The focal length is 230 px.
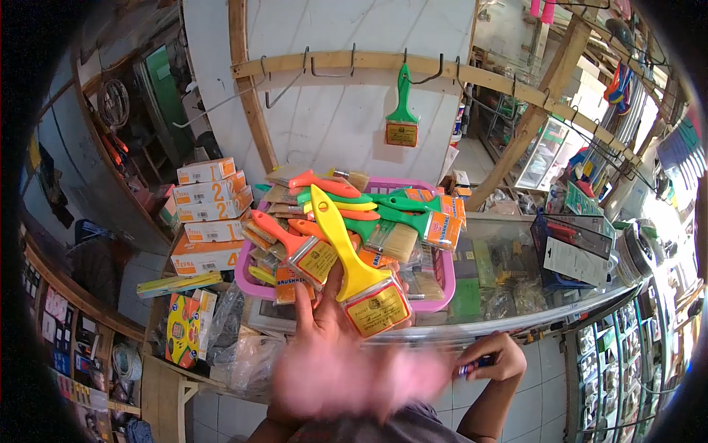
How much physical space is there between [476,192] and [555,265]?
1.210 ft

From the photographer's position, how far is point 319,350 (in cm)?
22.0

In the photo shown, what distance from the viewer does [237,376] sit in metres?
0.386

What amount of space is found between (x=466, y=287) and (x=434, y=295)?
381mm

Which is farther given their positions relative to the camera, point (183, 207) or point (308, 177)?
point (183, 207)

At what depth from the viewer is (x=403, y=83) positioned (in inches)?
14.97

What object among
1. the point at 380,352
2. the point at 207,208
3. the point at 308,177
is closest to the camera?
the point at 380,352

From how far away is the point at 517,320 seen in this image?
44.8 centimetres

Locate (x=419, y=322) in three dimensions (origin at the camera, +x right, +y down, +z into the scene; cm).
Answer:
(16.6, 29.7, 64.9)

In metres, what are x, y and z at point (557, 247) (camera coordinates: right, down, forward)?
(0.523, 0.058, 0.456)

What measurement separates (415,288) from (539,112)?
1.719ft

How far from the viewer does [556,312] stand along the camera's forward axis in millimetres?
447

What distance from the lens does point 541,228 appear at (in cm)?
54.0

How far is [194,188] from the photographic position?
511 millimetres

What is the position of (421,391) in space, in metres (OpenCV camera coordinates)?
(0.069, 0.208, 0.224)

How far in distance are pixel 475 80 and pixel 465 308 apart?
0.635m

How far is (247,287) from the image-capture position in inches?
14.30

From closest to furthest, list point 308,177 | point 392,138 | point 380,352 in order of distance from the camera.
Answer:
1. point 380,352
2. point 308,177
3. point 392,138

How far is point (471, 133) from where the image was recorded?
2961mm

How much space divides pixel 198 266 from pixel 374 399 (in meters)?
0.581

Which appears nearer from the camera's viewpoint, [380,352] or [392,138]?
[380,352]

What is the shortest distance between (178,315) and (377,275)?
21.98 inches
